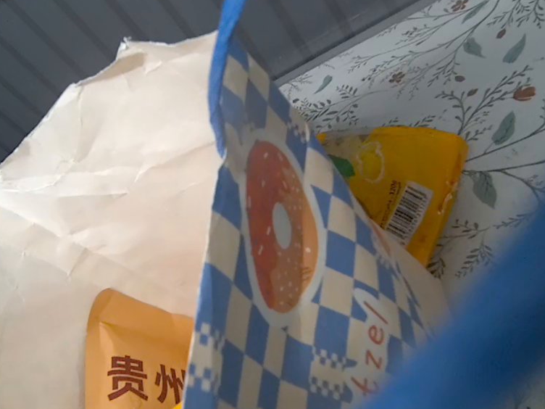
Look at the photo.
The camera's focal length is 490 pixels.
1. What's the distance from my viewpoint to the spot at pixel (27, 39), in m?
0.637 m
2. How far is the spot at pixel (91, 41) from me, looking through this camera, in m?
0.642 m
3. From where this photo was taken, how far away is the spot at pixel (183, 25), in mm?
629 mm
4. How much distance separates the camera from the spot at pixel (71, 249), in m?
0.314 m
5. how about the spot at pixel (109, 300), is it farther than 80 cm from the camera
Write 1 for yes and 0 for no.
0
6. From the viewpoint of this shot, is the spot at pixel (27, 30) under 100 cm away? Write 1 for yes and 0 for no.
1
